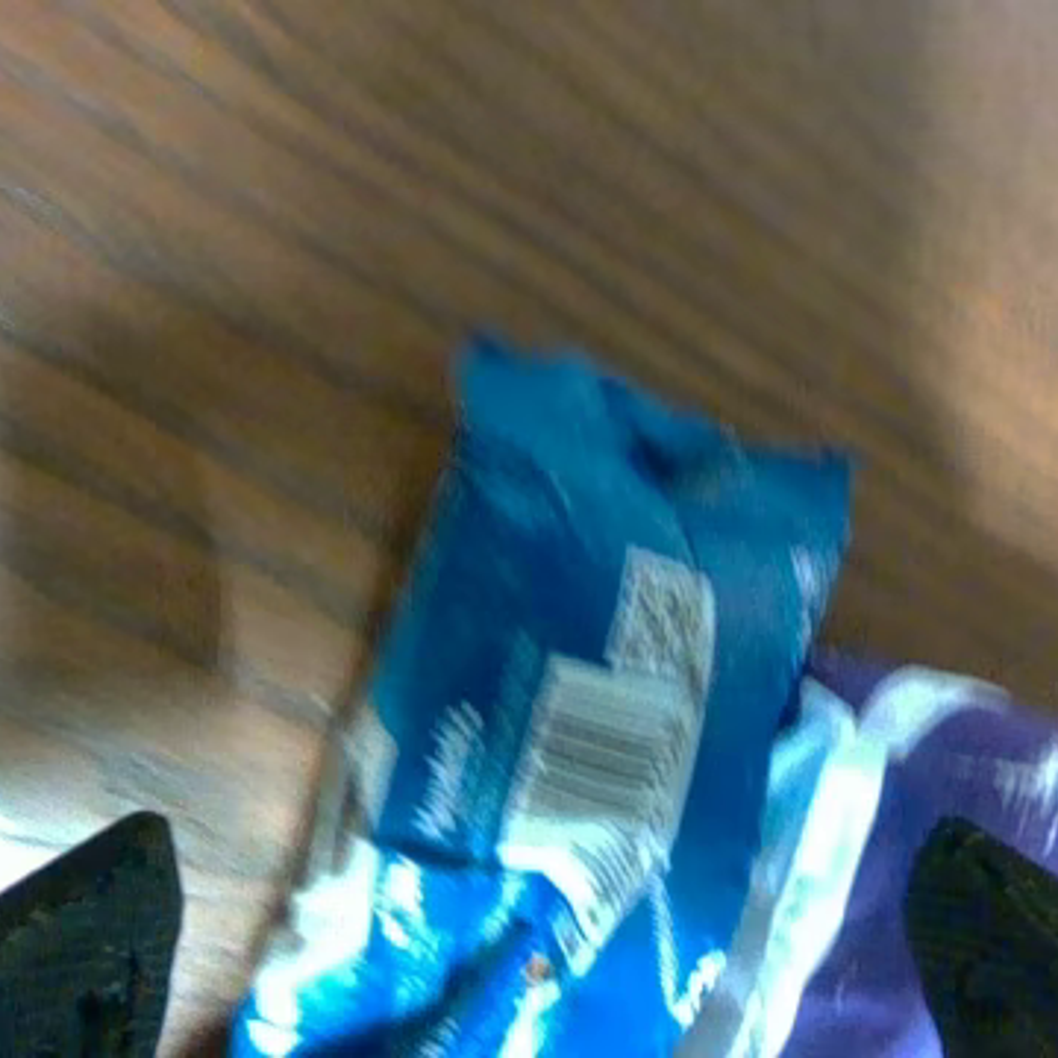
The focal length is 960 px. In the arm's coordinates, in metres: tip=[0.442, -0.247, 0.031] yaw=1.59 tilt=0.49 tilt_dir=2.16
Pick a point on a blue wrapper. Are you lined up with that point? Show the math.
Blue wrapper: at (515, 906)
Spot straight below the gripper: (511, 845)
Error right in the image ≈ 0.002 m
Error up in the image ≈ -0.010 m
Image right, in the arm's axes = (cos(yaw), sin(yaw)) = (cos(1.59), sin(1.59)) = (-0.019, 1.000)
Image up, in the arm's axes = (-sin(yaw), cos(yaw)) = (-1.000, -0.019)
Move = error right * image right + error up * image up = 0.002 * (-0.019, 1.000) + (-0.010) * (-1.000, -0.019) = (0.010, 0.002) m
Goal = tip + move = (0.442, -0.247) + (0.010, 0.002) = (0.452, -0.245) m
Length of the move = sqrt(0.010^2 + 0.002^2) = 0.010 m
Lined up (within 0.02 m)? 0.010 < 0.02, so yes
